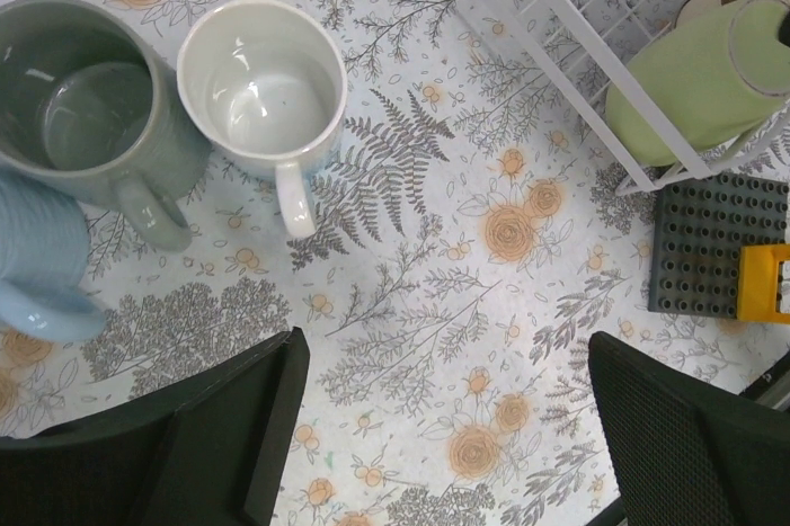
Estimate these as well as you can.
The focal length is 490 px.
Would a hand coming straight in from the right edge of the frame pass the light blue cup's horizontal position before reaching the white mug seen at [262, 72]'s? Format: JSON
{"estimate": "no"}
Which way would a fan aimed from the white mug seen at [262, 72] at the light blue cup push the air, left or right as seen by the camera? Format: JSON
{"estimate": "left"}
If each half of the frame held a separate inventory, which half's inventory, left or right, would contain the ribbed grey mug seen at [79, 117]? Format: JSON
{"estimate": "left"}
